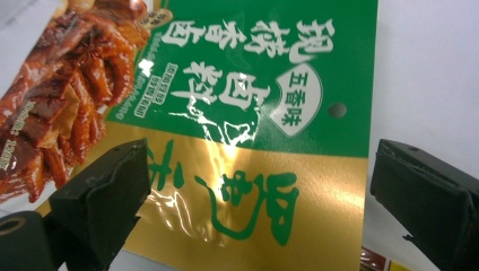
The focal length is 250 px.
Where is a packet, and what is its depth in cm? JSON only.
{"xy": [246, 105], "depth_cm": 12.5}
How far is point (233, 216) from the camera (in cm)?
10.7
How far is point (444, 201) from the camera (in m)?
0.06
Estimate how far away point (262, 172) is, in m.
0.11
